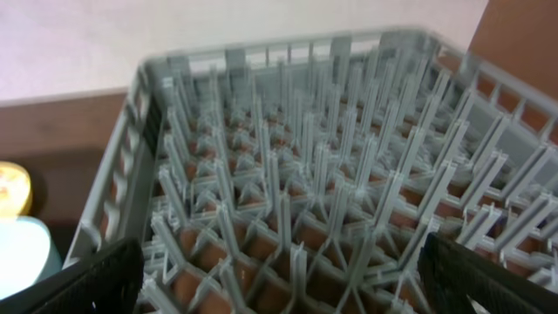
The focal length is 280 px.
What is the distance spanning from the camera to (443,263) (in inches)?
3.24

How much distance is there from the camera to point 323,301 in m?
0.263

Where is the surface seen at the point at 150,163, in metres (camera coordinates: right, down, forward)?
(-0.168, 0.011, 0.376)

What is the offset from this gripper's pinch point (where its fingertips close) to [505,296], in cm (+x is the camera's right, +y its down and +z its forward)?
(5.0, -0.4, -3.4)

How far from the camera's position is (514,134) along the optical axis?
0.347m

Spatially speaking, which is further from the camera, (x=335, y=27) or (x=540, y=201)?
(x=335, y=27)

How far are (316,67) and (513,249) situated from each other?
0.380m

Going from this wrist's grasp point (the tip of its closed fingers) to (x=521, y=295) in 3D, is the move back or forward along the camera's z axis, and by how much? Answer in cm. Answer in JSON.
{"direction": "back", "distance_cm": 3.7}

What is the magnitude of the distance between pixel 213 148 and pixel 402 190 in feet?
0.866

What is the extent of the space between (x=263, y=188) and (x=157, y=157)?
0.534ft

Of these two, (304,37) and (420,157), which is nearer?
(420,157)

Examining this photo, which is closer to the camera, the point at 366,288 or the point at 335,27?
the point at 366,288

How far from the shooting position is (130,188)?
1.000ft

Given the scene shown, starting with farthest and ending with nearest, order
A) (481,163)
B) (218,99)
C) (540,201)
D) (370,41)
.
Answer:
(370,41), (218,99), (481,163), (540,201)

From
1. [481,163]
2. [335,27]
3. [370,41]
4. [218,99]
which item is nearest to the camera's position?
[481,163]

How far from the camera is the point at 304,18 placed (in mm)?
549

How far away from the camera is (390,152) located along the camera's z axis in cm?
38.6

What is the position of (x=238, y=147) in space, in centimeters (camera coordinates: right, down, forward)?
(-5.6, -1.1, 41.9)

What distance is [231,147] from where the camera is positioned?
41.2cm

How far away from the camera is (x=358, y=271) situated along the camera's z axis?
0.790 feet

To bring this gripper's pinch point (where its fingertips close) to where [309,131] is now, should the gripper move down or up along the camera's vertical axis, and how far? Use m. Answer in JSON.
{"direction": "up", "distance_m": 0.064}

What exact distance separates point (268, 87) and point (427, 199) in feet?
1.071

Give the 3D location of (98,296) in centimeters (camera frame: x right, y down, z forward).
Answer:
(-4.6, 3.6, 7.2)

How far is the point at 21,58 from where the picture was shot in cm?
50.8

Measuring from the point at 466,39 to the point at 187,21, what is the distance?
0.609 metres

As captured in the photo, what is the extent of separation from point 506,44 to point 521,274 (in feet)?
1.608

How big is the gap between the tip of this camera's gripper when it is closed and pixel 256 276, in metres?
0.198
